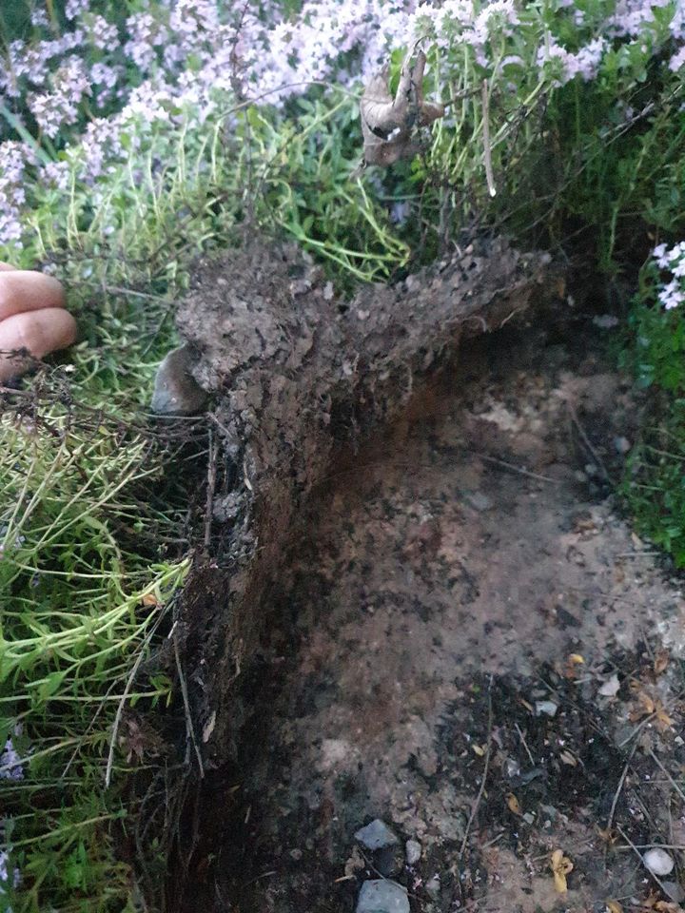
Q1. To pick up the brown debris @ x=396, y=113, how wide is it across (centimetres)? Digits only.
A1. 2.6

Q2. what is distance of the small rock @ x=177, y=386 to the camera
I need it in centimetres. Digits only.
A2. 35.2

Q3. Find the distance between the brown debris @ x=396, y=113 and the camera. I need it in centimetres. Digits only.
A3. 34.0

